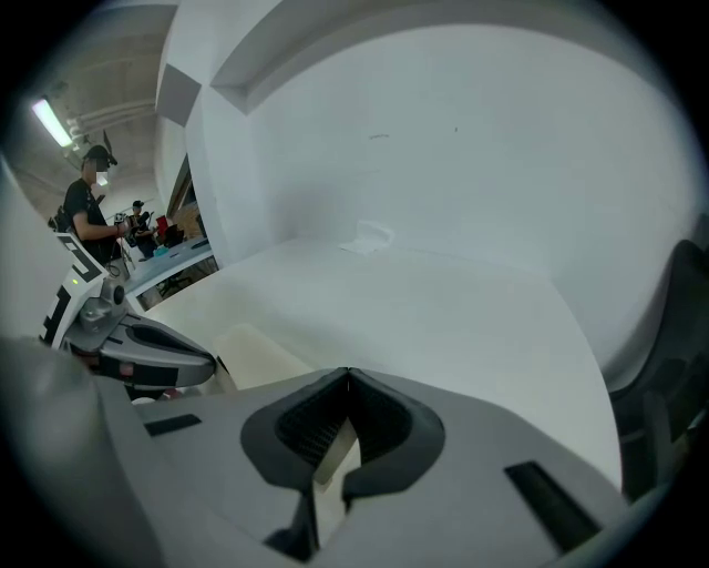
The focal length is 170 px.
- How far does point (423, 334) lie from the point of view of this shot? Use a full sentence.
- Point (423, 334) has a depth from the camera of 18.5 cm.
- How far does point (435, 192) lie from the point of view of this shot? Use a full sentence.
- Point (435, 192) has a depth from the camera of 31.4 cm.
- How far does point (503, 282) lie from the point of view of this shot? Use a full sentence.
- Point (503, 282) has a depth from the camera of 25.3 cm.
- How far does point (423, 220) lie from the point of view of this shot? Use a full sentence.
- Point (423, 220) has a depth from the camera of 35.9 cm.
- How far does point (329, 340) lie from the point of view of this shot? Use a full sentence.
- Point (329, 340) has a depth from the camera of 19.4 cm.
